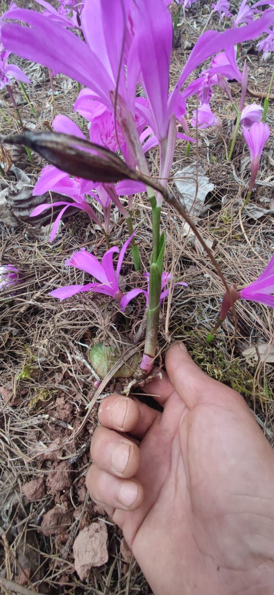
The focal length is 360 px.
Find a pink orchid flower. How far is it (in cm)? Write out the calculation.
Pixel: (74, 187)
Opposite edges: (53, 121), (106, 232)
Size in the image = sqrt((106 - 53)^2 + (232 - 121)^2) = 123 px
Physical size: about 8.1 cm
Distance = focal length * physical size / size in the image = 360 * 8.1 / 123 = 23.7 cm
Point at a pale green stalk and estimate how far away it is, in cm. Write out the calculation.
Pixel: (154, 281)
Opposite edges: (151, 357), (154, 196)
Size in the image = sqrt((154 - 151)^2 + (357 - 196)^2) = 161 px
Physical size: about 9.6 cm
Distance = focal length * physical size / size in the image = 360 * 9.6 / 161 = 21.5 cm
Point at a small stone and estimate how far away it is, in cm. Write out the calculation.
Pixel: (90, 548)
Opposite edges: (80, 578), (99, 522)
Size in the image = sqrt((99 - 80)^2 + (578 - 522)^2) = 59 px
Physical size: about 4.2 cm
Distance = focal length * physical size / size in the image = 360 * 4.2 / 59 = 25.6 cm
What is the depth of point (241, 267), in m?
0.345
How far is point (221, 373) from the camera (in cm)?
28.3
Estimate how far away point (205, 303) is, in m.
0.324
